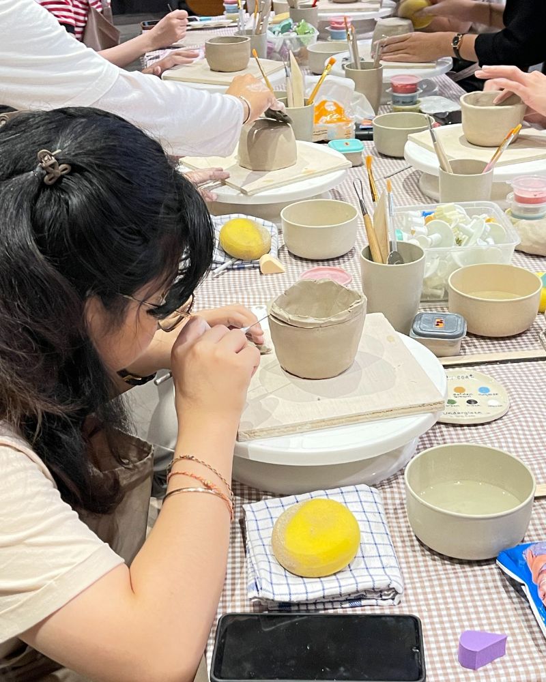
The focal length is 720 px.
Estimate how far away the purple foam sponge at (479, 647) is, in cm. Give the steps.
Opposite edges: (457, 650), (505, 650)
Actual size across the line of sight ≈ 4.2 cm
Size in pixels = 505 - 457 = 48 px
Distance from the camera = focal length × actual size / size in pixels = 720 × 4.2 / 48 = 63.0 cm
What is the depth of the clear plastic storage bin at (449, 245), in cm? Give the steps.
Opposite edges: (397, 238), (518, 238)
Actual size across the line of sight ≈ 20.3 cm
Size in pixels = 518 - 397 = 121 px
Distance from the camera = focal length × actual size / size in pixels = 720 × 20.3 / 121 = 120.8 cm
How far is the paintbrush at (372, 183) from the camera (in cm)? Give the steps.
Opposite edges: (367, 154), (375, 205)
Actual size across the line of sight ≈ 8.4 cm
Size in pixels = √((375 - 367)² + (205 - 154)²) = 52 px
Distance from the camera = focal length × actual size / size in pixels = 720 × 8.4 / 52 = 116.3 cm
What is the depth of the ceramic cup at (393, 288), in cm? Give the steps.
Opposite edges: (400, 241), (401, 333)
Actual size across the line of sight ≈ 14.1 cm
Size in pixels = √((401 - 400)² + (333 - 241)²) = 92 px
Distance from the camera = focal length × actual size / size in pixels = 720 × 14.1 / 92 = 110.3 cm
